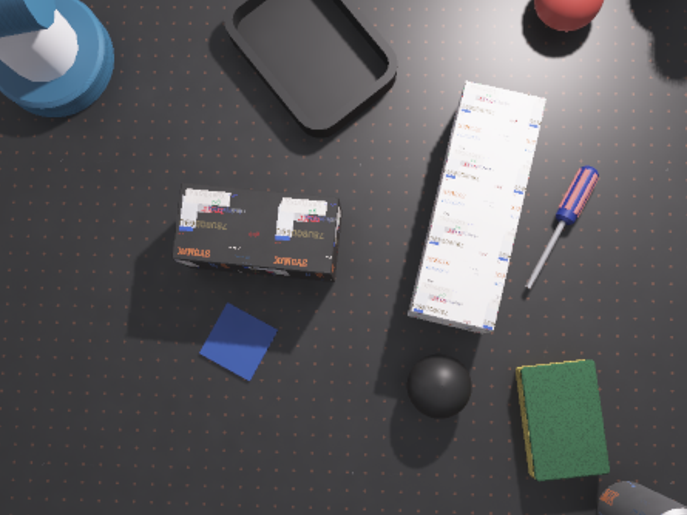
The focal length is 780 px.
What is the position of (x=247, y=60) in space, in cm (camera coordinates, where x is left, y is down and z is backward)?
(9.1, -18.7, -74.6)

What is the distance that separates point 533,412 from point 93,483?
40.5 centimetres

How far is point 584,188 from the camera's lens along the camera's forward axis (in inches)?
27.87

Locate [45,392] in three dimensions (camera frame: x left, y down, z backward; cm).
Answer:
(27.8, 12.6, -72.1)

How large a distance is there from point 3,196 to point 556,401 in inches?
21.60

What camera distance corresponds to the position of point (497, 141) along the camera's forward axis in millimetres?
664

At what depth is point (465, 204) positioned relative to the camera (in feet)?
2.158

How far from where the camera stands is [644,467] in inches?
27.25

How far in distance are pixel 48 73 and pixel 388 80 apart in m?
0.308

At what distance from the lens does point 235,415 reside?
2.335 ft

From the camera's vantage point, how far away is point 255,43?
0.754 metres

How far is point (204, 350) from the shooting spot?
71.7 centimetres

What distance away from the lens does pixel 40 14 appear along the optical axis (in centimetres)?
60.3
